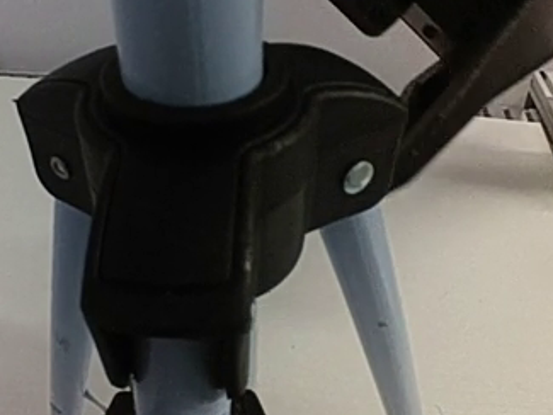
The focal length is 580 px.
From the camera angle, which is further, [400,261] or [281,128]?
[400,261]

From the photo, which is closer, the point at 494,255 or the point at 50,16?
the point at 494,255

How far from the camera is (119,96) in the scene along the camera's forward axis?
65 mm

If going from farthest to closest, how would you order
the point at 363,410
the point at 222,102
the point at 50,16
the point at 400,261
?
the point at 50,16, the point at 400,261, the point at 363,410, the point at 222,102

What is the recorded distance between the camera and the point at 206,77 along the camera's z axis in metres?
0.063

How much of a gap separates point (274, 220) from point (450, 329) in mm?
391

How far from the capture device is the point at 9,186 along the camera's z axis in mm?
539

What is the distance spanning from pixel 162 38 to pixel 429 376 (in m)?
0.385

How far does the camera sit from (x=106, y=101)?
6.5cm

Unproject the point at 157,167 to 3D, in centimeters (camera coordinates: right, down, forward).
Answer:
(-1.3, -0.4, 6.4)

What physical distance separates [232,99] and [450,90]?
83mm

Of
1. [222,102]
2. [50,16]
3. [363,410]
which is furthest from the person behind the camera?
[50,16]

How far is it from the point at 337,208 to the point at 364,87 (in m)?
0.021

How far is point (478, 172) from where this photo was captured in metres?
0.570

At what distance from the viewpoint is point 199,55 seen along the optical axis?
0.198 feet

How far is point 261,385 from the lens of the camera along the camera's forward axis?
38.9 cm

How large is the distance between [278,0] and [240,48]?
0.615m

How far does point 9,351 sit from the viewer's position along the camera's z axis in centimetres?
39.4

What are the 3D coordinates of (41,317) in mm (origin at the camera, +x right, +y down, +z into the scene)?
(-180, 90, 422)

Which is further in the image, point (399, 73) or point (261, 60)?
point (399, 73)

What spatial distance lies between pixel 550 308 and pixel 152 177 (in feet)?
1.489

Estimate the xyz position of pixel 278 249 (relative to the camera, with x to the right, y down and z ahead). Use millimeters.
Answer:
(0, 5, 75)

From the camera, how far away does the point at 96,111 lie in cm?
6.7
